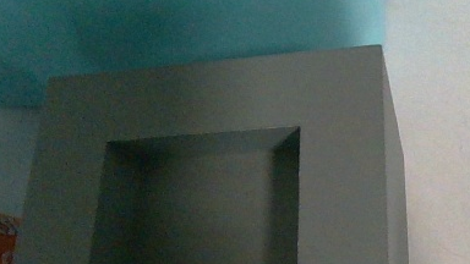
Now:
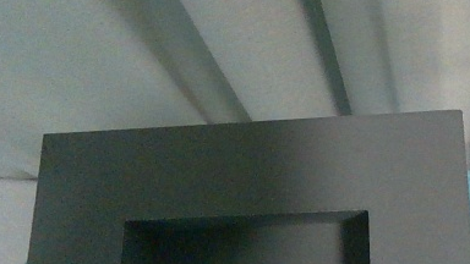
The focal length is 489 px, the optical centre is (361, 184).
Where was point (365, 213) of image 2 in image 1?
moved
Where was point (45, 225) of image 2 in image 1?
moved
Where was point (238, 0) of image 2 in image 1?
out of view
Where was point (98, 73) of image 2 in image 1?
out of view
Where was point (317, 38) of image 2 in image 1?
out of view
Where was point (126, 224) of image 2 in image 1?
on the gripper
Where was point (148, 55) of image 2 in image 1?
out of view
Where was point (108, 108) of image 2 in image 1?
out of view
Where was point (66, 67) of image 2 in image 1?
out of view
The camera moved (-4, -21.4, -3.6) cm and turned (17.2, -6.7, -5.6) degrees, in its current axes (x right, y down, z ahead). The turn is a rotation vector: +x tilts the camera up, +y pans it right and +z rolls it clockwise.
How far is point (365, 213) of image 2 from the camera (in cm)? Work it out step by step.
Match in image 1: it moved, so can't triangulate
Estimated depth ≈ 9.8 cm
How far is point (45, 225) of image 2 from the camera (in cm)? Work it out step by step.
Match in image 1: it moved, so can't triangulate
Estimated depth ≈ 9.9 cm
